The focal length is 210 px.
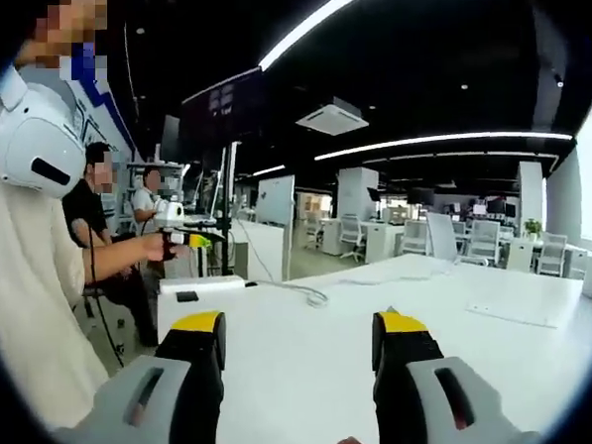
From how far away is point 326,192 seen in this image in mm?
5819

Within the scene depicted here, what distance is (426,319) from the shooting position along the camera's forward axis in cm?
34.0

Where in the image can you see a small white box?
[195,286]

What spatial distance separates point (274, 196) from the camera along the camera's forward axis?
2737mm

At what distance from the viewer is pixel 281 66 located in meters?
2.153

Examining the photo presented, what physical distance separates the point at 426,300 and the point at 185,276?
184.1 centimetres

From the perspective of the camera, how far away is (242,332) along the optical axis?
30.8 centimetres

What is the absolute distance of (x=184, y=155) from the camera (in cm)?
115.5

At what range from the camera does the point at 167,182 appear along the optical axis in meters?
4.030

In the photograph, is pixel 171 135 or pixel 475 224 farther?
pixel 475 224

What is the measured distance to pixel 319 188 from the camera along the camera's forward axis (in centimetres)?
577.9

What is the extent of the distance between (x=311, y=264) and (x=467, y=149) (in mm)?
4471

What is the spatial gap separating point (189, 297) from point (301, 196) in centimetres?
533.7

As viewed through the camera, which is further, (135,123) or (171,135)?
(135,123)

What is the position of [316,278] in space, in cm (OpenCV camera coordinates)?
(6.3, 17.5, 62.4)

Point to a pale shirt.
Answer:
(32, 306)

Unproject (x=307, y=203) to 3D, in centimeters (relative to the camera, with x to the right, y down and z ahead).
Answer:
(32.4, -50.1, 570.1)

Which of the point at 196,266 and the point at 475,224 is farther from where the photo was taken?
the point at 475,224

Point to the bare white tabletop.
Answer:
[498, 357]

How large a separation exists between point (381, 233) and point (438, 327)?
10.854 ft
